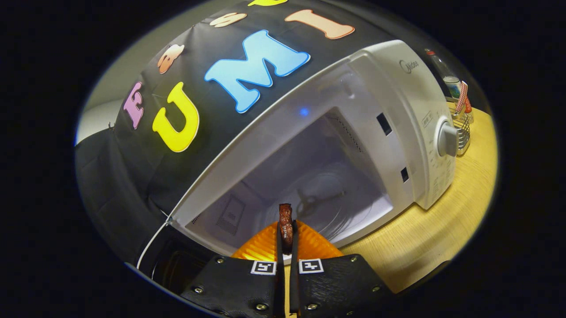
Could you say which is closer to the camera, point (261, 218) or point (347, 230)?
point (347, 230)

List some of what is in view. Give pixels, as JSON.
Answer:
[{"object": "pale wall", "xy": [128, 75]}, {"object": "black cloth wall", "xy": [133, 177]}, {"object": "white microwave", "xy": [353, 145]}, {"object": "pale wooden tabletop", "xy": [425, 238]}, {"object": "wire rack", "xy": [462, 132]}]

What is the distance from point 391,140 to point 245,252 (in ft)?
0.496

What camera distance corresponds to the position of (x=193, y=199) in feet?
0.410

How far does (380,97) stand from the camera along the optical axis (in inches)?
3.17

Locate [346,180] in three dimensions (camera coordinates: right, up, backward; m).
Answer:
(0.110, -0.034, -0.252)

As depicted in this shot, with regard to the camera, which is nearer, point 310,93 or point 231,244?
point 310,93

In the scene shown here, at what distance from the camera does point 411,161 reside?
0.107 m

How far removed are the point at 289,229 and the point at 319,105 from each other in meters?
0.110

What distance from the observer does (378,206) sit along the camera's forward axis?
16.6 centimetres

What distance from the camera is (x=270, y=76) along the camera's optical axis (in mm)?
392

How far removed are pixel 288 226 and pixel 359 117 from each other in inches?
4.48

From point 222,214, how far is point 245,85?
45.5cm

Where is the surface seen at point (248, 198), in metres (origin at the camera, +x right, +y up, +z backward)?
(-0.103, -0.104, -0.366)

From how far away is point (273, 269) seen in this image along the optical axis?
0.055 metres

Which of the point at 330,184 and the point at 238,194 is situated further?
the point at 238,194

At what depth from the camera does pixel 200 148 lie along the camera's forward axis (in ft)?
1.665

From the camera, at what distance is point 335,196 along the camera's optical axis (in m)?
0.247
